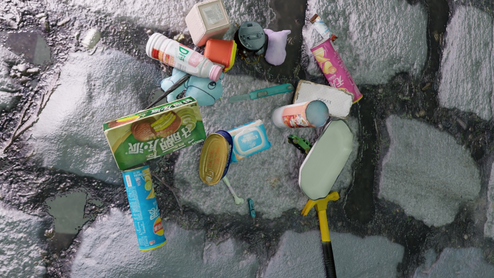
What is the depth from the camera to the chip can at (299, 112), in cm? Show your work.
Edge pixels: (271, 121), (328, 111)
Actual span parallel to the image plane ≈ 15.8 cm
Span in the image = √((328 - 271)² + (121 - 111)²) = 58 px
Focal length ≈ 350 px
Depth = focal length · actual span / span in the image = 350 · 15.8 / 58 = 95.3 cm
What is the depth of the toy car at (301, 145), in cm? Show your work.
Edge pixels: (289, 135), (309, 151)
Actual span parallel to the image plane ≈ 7.7 cm
Span in the image = √((309 - 289)² + (151 - 135)²) = 26 px
Depth = focal length · actual span / span in the image = 350 · 7.7 / 26 = 103.7 cm
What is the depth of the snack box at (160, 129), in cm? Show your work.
Edge pixels: (110, 148), (201, 118)
Actual span parallel to the image plane ≈ 24.7 cm
Span in the image = √((201 - 110)² + (148 - 118)²) = 96 px
Depth = focal length · actual span / span in the image = 350 · 24.7 / 96 = 90.1 cm
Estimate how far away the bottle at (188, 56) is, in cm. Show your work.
Edge pixels: (147, 41), (220, 77)
Actual span parallel to the image plane ≈ 21.0 cm
Span in the image = √((220 - 147)² + (77 - 41)²) = 81 px
Depth = focal length · actual span / span in the image = 350 · 21.0 / 81 = 90.7 cm
